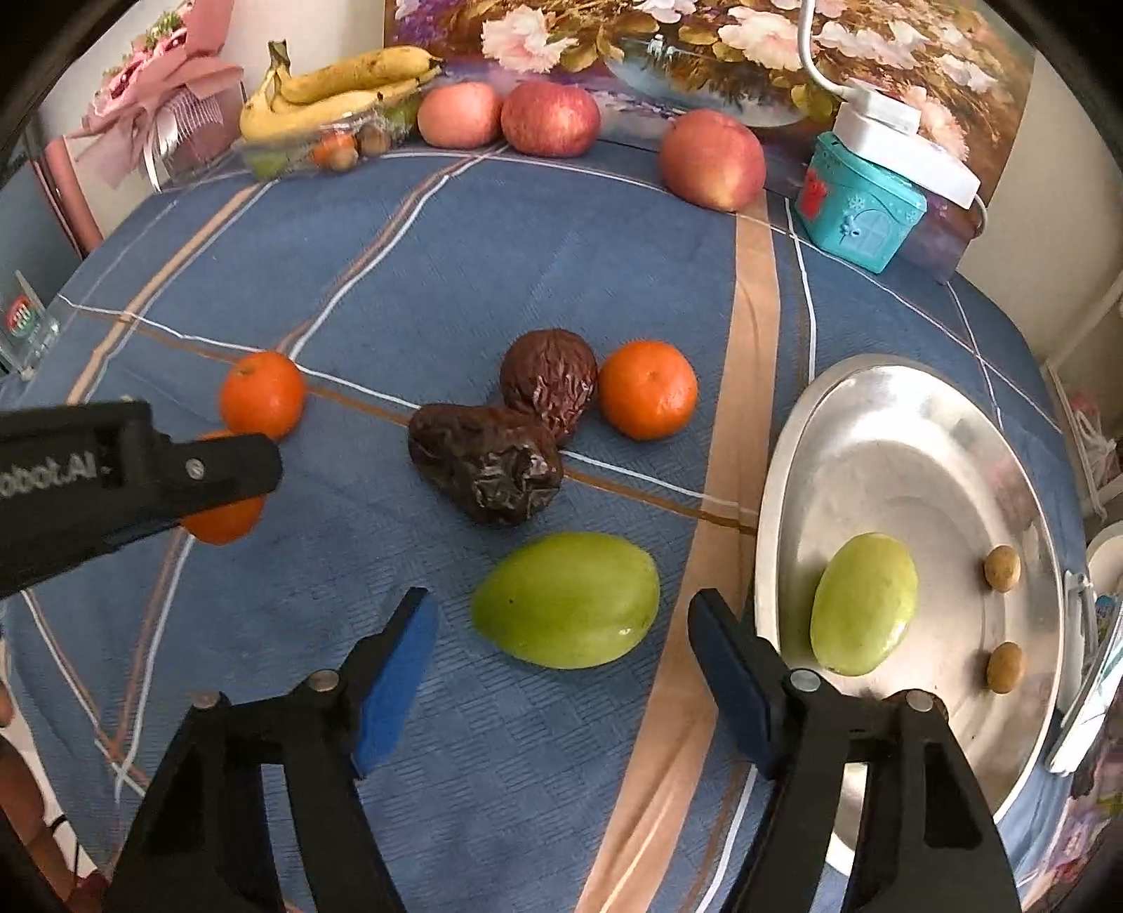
In a selfie-style mirrored version of this photo, is the teal box at 860,211 on the left side?
=> yes
If you faced the camera, which of your ears, left or right, would be nearer to the teal box at 860,211?
=> left
